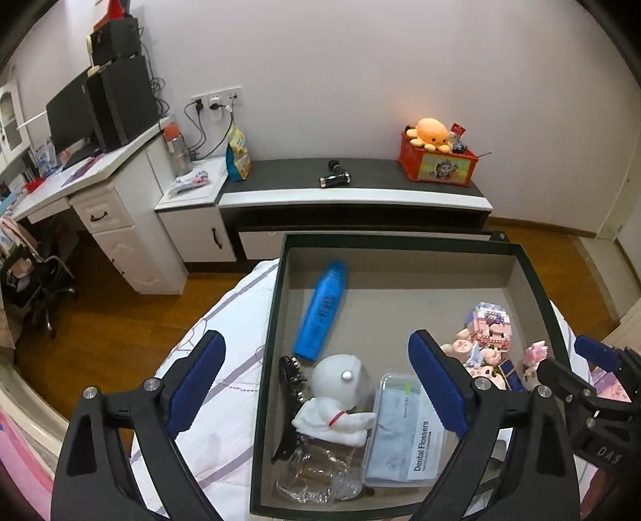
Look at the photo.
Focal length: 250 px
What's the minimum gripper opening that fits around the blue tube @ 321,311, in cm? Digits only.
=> 2.7
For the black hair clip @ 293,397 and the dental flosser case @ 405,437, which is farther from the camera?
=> black hair clip
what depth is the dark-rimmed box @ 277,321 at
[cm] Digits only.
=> 19.5
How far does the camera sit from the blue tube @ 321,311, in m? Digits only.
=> 0.220
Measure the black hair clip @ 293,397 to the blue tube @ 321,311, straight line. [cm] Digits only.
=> 8.1
